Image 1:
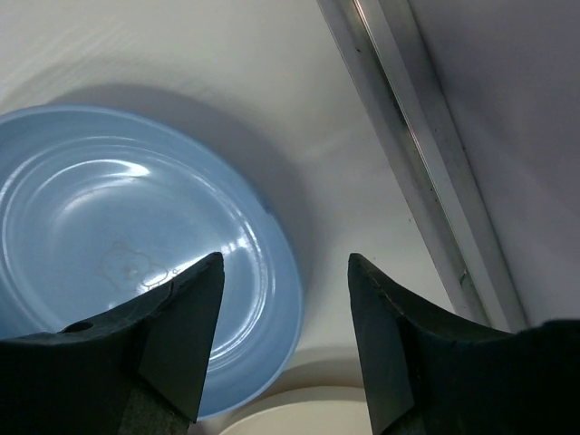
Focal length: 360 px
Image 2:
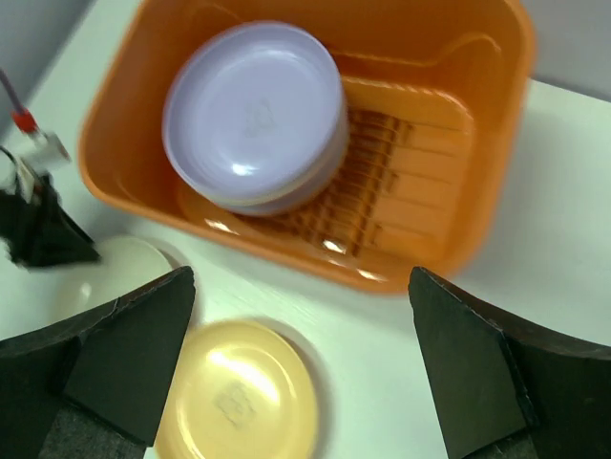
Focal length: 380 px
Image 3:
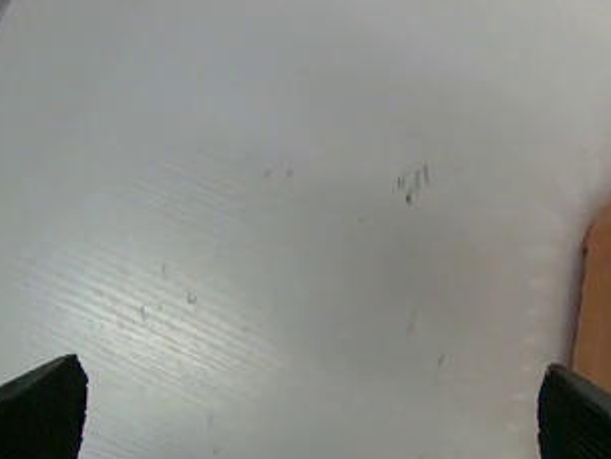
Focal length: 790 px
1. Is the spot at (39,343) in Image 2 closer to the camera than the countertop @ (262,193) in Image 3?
yes
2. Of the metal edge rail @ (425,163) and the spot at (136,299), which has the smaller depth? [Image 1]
spot at (136,299)
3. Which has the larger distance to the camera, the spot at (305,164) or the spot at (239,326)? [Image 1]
spot at (239,326)
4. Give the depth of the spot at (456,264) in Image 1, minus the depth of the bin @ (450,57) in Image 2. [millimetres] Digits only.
-148
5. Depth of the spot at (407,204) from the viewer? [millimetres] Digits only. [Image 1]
190
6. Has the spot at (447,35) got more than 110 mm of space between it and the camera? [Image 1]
yes
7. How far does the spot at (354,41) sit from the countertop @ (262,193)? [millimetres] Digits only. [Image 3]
109
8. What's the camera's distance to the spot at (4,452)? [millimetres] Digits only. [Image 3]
115
